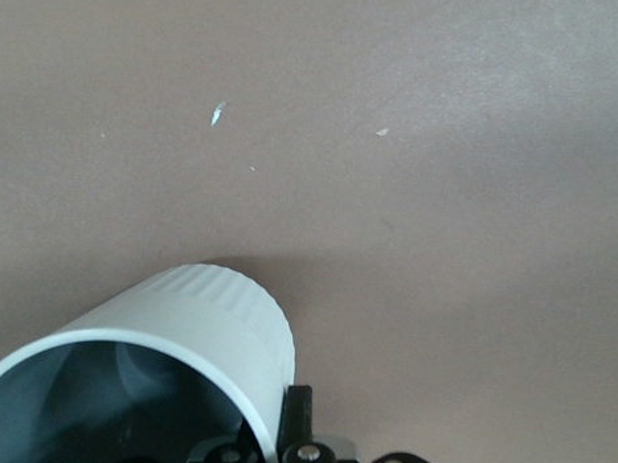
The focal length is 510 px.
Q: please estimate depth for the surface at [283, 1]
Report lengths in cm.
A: 20.9 centimeters.
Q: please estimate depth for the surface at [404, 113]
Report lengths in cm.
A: 21.5 centimeters.
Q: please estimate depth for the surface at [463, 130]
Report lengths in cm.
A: 21.7 centimeters.
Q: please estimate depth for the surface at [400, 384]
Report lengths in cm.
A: 22.7 centimeters.
